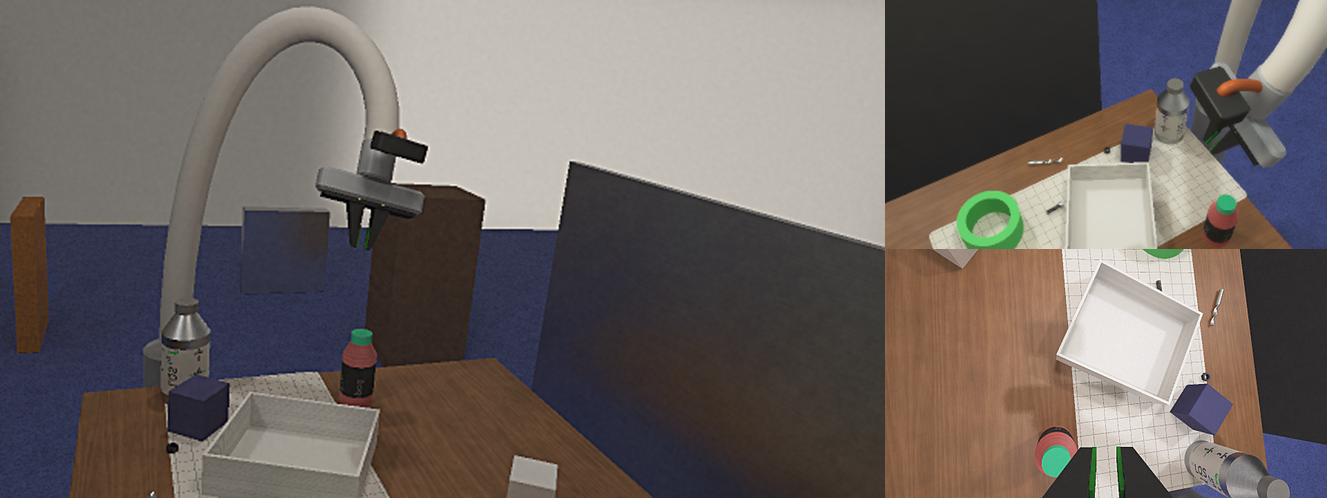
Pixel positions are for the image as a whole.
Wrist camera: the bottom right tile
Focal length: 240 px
Q: Tell me how far into the scene the bin seen at (1130,335) sits, measured from the camera. (in cm)
A: 39.1 cm
Q: Tell me how far into the scene the block seen at (1201,408) sits, measured from the camera. (in cm)
A: 34.7 cm
Q: Tell me how far into the scene the nut seen at (1208,376) sits, measured from the camera. (in cm)
A: 41.4 cm
